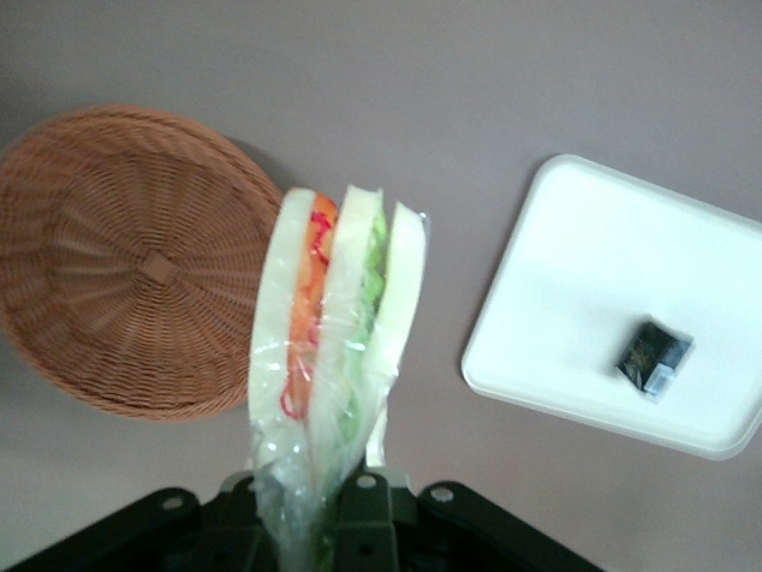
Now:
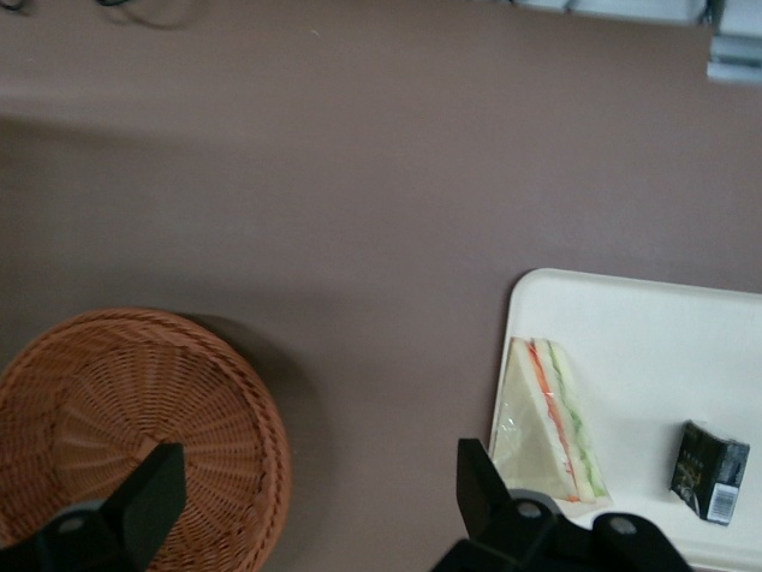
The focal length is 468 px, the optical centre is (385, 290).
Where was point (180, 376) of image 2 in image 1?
[195, 196]
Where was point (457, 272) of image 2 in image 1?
[490, 142]
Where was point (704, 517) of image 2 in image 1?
[642, 388]
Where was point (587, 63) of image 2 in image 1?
out of view
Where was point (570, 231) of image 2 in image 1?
[604, 123]
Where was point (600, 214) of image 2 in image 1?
[635, 112]
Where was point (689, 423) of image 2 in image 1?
[649, 315]
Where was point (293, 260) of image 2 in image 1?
[330, 95]
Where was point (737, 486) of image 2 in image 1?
[673, 367]
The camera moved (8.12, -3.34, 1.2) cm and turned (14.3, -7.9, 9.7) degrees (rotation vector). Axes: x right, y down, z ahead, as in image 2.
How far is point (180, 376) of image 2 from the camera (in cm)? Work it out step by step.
Match in image 1: (195, 196)
Lens distortion: small
Corrected for the turn = (195, 196) rotated by (-14.3, 7.9, -9.7) degrees = (266, 341)
Disparity in x = 266 - 180 = 86 px
Pixels from centre = 266 - 385 = -119 px
Depth = (focal length * move right - pixels from centre * move ahead) / disparity = (468 * 8.12 - (-119) * 1.2) / 86 = (3800.16 - (-142.8)) / 86 = 3942.96 / 86 = 45.8 cm
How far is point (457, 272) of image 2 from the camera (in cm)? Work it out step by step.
Match in image 1: (490, 142)
Lens distortion: small
Corrected for the turn = (490, 142) rotated by (-14.3, 7.9, -9.7) degrees = (536, 239)
Disparity in x = 536 - 457 = 79 px
Pixels from centre = 536 - 385 = 151 px
Depth = (focal length * move right - pixels from centre * move ahead) / disparity = (468 * 8.12 - 151 * 1.2) / 79 = (3800.16 - 181.2) / 79 = 3618.96 / 79 = 45.8 cm
